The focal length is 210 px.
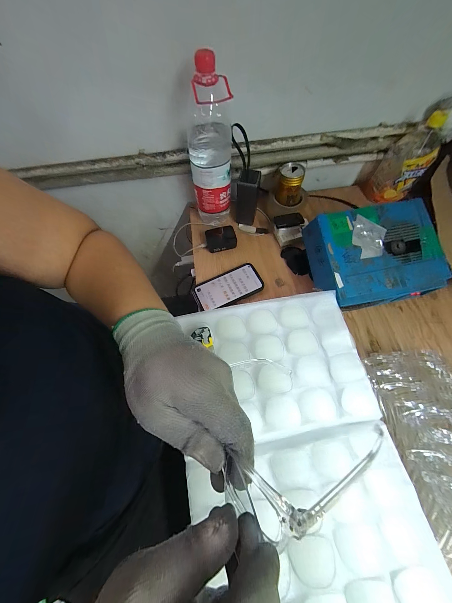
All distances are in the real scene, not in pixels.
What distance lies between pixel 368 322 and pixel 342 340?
0.177m

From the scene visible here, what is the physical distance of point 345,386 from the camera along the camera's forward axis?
0.333 metres

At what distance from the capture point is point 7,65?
0.359 m

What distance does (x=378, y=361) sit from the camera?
399 millimetres

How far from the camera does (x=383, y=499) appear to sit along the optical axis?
10.93 inches

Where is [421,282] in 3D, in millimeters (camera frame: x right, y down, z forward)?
(381, -37, 413)

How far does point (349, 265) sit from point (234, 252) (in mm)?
276

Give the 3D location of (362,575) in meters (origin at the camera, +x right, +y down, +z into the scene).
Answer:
(0.162, 0.325, 0.252)

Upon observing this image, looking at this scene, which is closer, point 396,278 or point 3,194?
point 3,194

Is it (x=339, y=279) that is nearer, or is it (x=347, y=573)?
(x=347, y=573)

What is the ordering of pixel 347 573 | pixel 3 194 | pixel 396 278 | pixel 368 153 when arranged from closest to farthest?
1. pixel 3 194
2. pixel 347 573
3. pixel 396 278
4. pixel 368 153

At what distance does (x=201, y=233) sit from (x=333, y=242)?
33.8cm

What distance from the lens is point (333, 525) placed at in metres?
0.270

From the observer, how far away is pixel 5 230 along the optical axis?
185 millimetres

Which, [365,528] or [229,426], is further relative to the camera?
[365,528]

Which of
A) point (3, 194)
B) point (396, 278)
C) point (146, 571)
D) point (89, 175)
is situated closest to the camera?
point (146, 571)

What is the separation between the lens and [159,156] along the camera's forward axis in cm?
49.0

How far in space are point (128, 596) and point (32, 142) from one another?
720 millimetres

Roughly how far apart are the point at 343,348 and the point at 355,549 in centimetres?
24.6

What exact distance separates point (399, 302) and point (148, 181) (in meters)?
0.671

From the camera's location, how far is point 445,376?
14.74 inches

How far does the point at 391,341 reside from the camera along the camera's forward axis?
46.2 cm

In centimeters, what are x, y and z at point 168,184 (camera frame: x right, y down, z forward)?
(-15.0, -30.7, 55.6)
